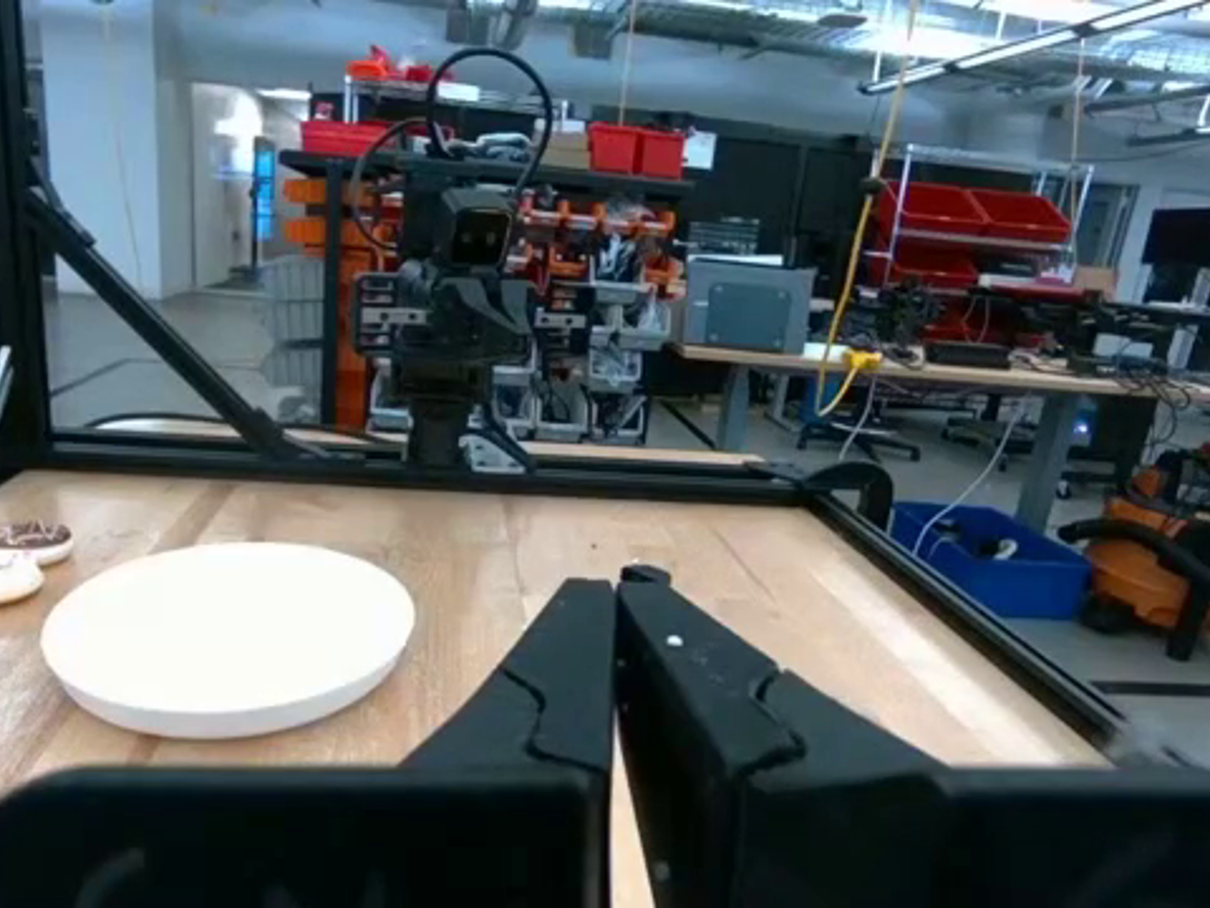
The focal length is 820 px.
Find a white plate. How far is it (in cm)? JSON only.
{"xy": [220, 641], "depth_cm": 44.3}
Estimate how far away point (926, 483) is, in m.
3.246
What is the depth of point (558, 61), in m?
4.385
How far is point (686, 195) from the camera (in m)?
2.190
